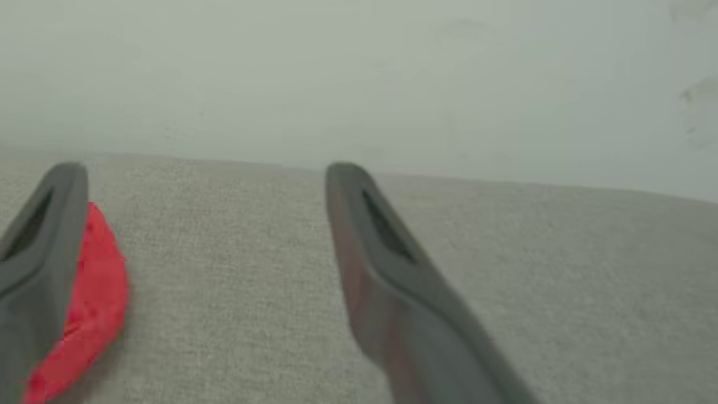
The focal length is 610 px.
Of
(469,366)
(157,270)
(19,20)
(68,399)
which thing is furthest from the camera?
(19,20)

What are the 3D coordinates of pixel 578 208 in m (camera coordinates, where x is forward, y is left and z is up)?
(0.436, -0.137, -0.003)

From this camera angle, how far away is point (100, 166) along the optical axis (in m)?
0.405

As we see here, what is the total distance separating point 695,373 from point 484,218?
133 millimetres

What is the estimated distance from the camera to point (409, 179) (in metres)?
0.448

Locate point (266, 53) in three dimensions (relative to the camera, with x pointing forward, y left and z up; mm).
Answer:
(551, 83, 137)

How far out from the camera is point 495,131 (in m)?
0.605

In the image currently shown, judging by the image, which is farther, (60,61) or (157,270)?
(60,61)

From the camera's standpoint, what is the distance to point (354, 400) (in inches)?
10.26

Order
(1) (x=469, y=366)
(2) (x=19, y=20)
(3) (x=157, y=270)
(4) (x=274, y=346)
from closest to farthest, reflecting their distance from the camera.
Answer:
(1) (x=469, y=366)
(4) (x=274, y=346)
(3) (x=157, y=270)
(2) (x=19, y=20)

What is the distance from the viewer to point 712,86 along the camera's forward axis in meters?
0.593

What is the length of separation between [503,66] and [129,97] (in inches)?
13.71

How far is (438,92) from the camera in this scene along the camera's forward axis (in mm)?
581

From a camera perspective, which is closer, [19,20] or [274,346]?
[274,346]

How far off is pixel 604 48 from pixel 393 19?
0.179 metres

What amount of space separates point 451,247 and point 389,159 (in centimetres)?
25.3

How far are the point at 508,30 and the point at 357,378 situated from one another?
38.4cm

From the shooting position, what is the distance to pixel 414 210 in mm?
404

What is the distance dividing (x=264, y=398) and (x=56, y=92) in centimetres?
44.2

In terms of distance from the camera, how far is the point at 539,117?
59.9 cm

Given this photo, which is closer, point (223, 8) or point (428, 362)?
point (428, 362)

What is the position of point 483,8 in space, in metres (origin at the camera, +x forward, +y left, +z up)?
(0.544, -0.104, 0.166)

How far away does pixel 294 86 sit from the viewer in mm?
570
